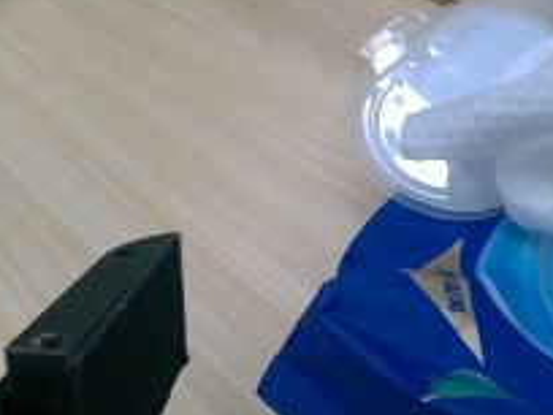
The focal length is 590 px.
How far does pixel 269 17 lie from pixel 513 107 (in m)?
0.203

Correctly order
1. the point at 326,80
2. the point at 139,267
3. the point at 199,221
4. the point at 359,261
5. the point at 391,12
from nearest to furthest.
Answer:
1. the point at 139,267
2. the point at 359,261
3. the point at 199,221
4. the point at 326,80
5. the point at 391,12

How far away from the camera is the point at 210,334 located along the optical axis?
0.186 metres

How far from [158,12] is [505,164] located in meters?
0.235

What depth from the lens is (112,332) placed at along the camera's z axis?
0.238 ft

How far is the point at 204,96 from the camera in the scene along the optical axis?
27.0 cm

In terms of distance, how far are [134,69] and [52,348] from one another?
9.42 inches

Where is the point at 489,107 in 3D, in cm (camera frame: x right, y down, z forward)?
(4.9, -2.3, 13.3)

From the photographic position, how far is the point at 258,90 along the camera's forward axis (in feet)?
0.882

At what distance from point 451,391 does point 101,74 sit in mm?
231

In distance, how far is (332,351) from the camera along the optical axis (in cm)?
13.1

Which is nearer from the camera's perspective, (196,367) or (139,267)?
(139,267)

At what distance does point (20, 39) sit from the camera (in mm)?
316

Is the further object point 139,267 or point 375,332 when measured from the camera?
point 375,332

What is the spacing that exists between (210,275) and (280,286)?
25 millimetres

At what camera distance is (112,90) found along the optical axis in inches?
10.99

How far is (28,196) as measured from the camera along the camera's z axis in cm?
23.6

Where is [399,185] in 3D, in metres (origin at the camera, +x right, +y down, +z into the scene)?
(0.035, -0.006, 0.164)

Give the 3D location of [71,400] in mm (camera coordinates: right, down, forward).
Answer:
(-22, 21, 66)

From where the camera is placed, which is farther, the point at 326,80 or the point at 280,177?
the point at 326,80

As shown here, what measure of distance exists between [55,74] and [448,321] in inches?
9.17

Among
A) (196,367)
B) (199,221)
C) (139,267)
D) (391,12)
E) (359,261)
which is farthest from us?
(391,12)

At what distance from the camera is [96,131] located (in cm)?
26.0
